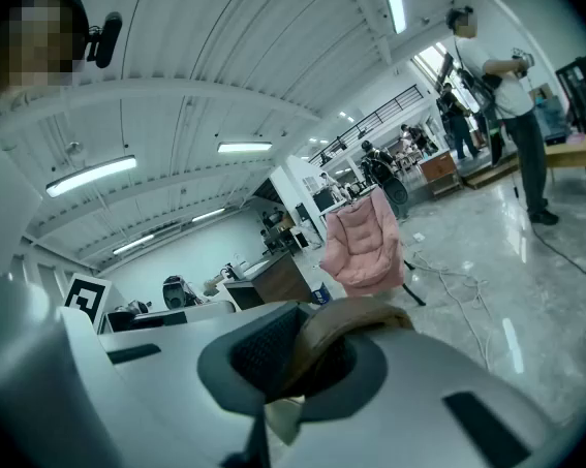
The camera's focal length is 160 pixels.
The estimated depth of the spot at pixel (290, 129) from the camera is 3.19 m.
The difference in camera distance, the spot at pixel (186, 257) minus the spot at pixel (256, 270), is 3.13 m.
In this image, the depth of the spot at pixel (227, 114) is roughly 1.86 m.
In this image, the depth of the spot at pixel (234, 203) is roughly 5.35 m.
